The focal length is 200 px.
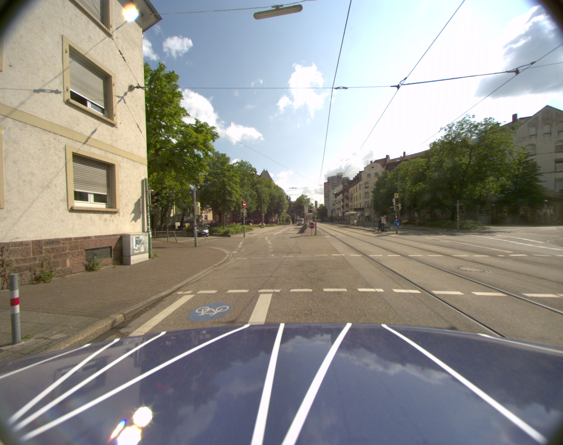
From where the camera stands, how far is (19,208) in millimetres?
4605

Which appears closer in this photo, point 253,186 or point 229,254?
point 229,254

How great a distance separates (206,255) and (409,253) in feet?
32.2

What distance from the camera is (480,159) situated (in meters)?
23.3

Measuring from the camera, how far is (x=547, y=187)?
3547 cm

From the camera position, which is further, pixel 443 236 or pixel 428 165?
pixel 428 165

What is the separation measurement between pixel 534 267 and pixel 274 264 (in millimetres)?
8263

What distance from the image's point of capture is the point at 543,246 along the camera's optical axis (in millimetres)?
10529

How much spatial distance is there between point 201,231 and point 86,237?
54.0 feet

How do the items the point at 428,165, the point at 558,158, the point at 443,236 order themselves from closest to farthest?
the point at 443,236 < the point at 428,165 < the point at 558,158

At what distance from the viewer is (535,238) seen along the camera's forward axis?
513 inches

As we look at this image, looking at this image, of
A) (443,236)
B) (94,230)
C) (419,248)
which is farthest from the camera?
(443,236)

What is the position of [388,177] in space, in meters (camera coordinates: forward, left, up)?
(49.63, -26.53, 11.81)

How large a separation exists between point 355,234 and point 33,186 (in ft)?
67.6

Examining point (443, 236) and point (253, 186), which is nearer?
point (443, 236)

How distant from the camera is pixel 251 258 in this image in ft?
30.2

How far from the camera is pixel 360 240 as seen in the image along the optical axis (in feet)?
47.6

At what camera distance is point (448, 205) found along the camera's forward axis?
3086 cm

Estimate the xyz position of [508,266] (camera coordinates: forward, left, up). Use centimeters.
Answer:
(628, -717, -133)

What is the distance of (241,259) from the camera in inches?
367

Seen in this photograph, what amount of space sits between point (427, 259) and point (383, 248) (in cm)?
271

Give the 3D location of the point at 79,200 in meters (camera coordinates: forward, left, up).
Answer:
(6.23, 6.39, 0.75)

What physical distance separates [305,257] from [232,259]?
349 centimetres
